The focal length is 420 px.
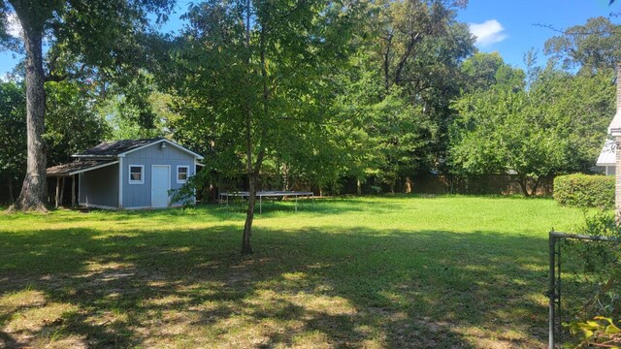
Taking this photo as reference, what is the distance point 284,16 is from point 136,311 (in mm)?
4553

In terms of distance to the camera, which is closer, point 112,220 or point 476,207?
point 112,220

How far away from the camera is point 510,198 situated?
1002 inches

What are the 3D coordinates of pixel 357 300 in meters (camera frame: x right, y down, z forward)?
(0.54, 1.44, 4.82)

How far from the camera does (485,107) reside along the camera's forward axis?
2839cm

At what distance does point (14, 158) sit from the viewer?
20141 millimetres

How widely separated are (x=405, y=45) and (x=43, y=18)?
27221 millimetres

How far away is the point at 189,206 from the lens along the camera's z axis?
24.1 ft

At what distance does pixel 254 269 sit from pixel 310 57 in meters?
3.42

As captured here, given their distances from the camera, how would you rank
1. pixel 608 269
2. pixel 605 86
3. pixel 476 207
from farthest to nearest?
pixel 605 86, pixel 476 207, pixel 608 269

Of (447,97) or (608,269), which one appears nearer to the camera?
(608,269)

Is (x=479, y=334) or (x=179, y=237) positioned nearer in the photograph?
(x=479, y=334)

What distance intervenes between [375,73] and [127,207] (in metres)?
17.8

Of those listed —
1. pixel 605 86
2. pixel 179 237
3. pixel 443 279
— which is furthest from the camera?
pixel 605 86

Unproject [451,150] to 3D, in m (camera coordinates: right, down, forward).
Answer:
(9.85, -1.66, 29.42)

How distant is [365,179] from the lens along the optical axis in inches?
289

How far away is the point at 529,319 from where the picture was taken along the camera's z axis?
421 cm

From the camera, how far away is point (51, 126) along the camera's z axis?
2194 centimetres

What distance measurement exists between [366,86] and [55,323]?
25.5 metres

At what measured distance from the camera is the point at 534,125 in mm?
27000

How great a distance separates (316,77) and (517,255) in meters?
4.74

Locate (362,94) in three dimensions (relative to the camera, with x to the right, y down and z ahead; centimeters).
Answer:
(321, -495, 2609)

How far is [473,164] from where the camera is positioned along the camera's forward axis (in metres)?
27.6
